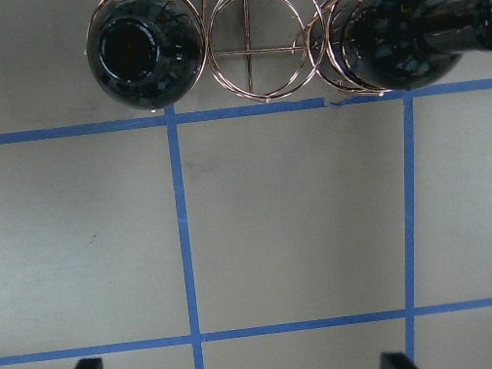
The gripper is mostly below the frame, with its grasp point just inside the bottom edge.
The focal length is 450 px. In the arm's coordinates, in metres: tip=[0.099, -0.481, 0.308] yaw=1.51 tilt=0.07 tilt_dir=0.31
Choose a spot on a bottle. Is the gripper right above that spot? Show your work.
Bottle: pixel (145, 46)
Where the gripper would land: (210, 207)
Gap right in the image ~ -0.034 m
Gap up in the image ~ 0.117 m
Image right, in the arm's axes = (cos(yaw), sin(yaw)) = (cos(1.51), sin(1.51)) = (0.061, 0.998)
Image up, in the arm's axes = (-sin(yaw), cos(yaw)) = (-0.998, 0.061)
Move = gap right * image right + gap up * image up = -0.034 * (0.061, 0.998) + 0.117 * (-0.998, 0.061) = (-0.119, -0.027) m
New position = tip + move = (0.099, -0.481) + (-0.119, -0.027) = (-0.020, -0.508) m
Distance to move = sqrt((-0.119)**2 + (-0.027)**2) = 0.122 m
Lined up (within 0.02 m)? 0.122 >= 0.02, so no
